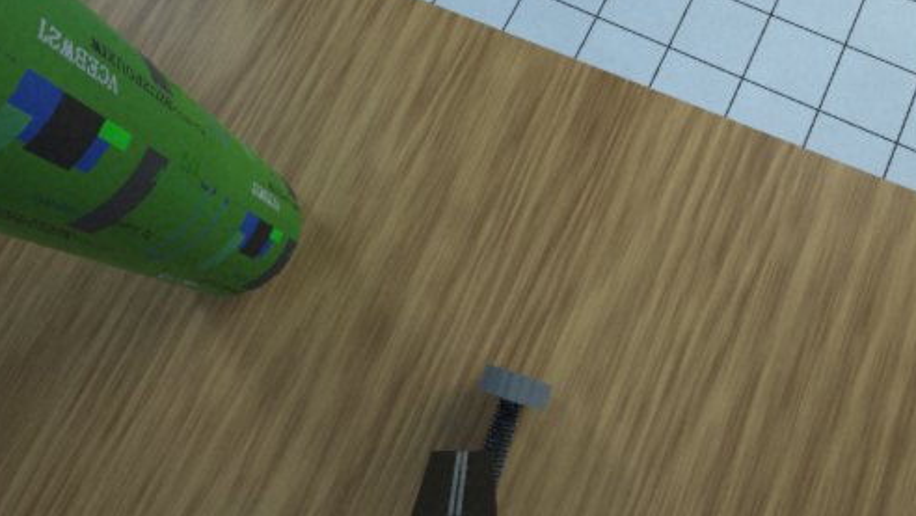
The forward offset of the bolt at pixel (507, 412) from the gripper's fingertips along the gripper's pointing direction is 2.8 cm.
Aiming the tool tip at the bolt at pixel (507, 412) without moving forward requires 1.3 cm to the right and 0.3 cm up.
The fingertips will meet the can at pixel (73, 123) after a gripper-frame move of 6.9 cm to the left, 9.5 cm up and 2.3 cm back.
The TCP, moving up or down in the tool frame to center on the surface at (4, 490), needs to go 3.0 cm down.
